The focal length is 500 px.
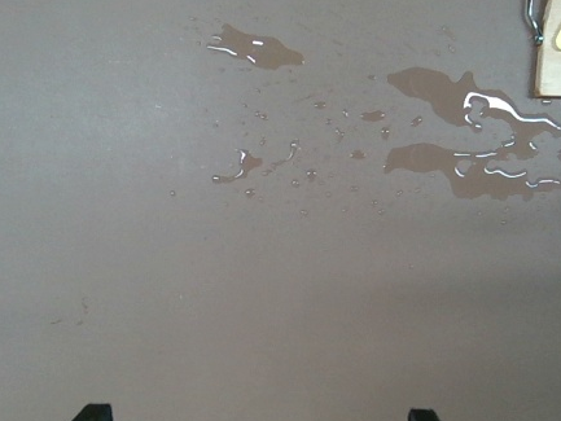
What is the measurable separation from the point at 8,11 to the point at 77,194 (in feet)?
0.745

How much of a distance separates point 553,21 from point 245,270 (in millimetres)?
463

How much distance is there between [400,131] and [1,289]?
547mm

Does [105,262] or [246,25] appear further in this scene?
[105,262]

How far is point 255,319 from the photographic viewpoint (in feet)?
2.113

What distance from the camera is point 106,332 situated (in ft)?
2.148

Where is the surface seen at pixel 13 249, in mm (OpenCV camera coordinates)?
(-342, 50, 647)

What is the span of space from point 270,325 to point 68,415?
0.306m

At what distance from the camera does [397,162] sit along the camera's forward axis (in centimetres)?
61.4

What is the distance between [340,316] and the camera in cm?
63.9

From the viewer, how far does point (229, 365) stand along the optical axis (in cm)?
65.3

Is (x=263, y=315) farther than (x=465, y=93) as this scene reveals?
Yes

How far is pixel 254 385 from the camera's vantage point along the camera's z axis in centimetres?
65.4

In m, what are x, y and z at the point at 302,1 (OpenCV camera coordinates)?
(0.026, -0.241, 0.599)

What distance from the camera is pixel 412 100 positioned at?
1.986 ft

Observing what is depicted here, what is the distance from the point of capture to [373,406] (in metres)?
0.650

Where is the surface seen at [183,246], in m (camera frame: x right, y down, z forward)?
(-0.123, 0.047, 0.638)

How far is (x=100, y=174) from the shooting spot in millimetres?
632

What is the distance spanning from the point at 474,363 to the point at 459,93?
0.343 metres

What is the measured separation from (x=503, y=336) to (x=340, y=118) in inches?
13.75
